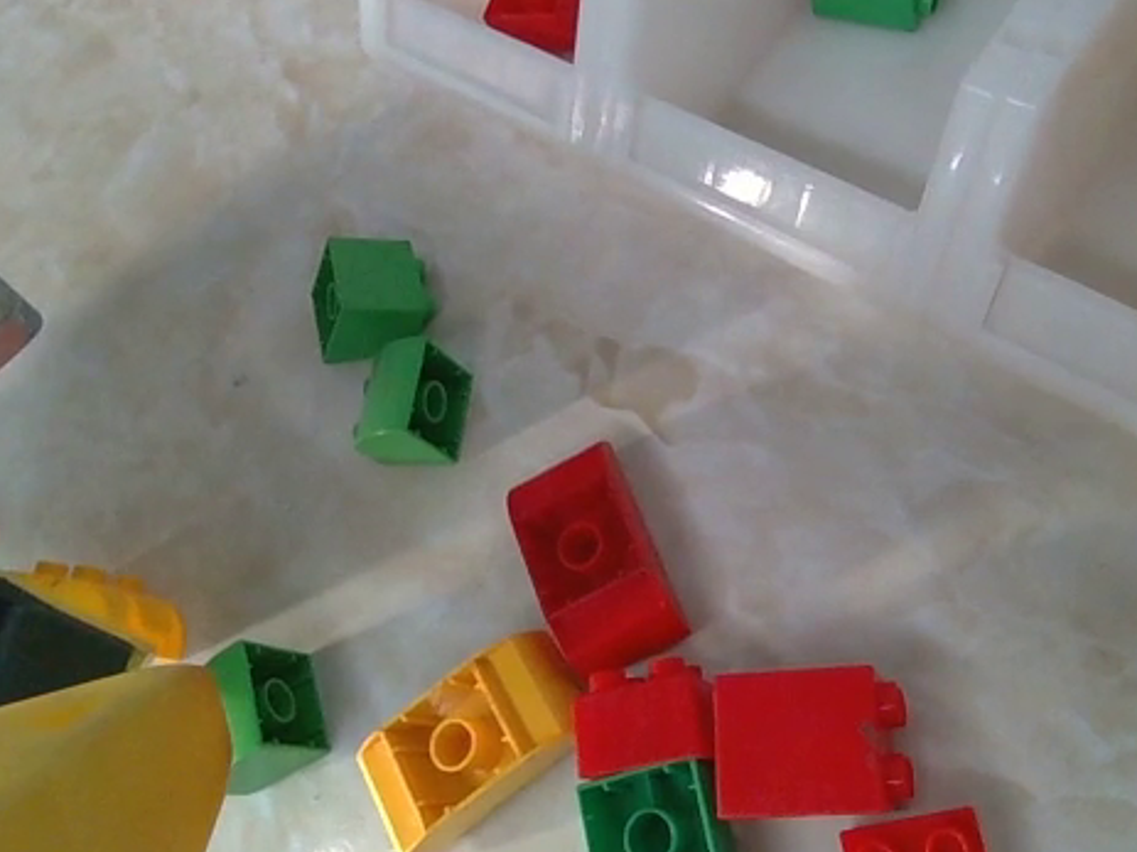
If my eyes are on the red lego near (799, 732) and I'm where the camera is, should I glance right or left to spot the small green brick near (273, 713)?
Answer:
left
Suppose a detector swapped the horizontal pixel positions of the red lego near (799, 732) and the small green brick near (273, 713), with x growing rightward. Would the x-value it gives the small green brick near (273, 713) be too small or too large?
Answer:
too large
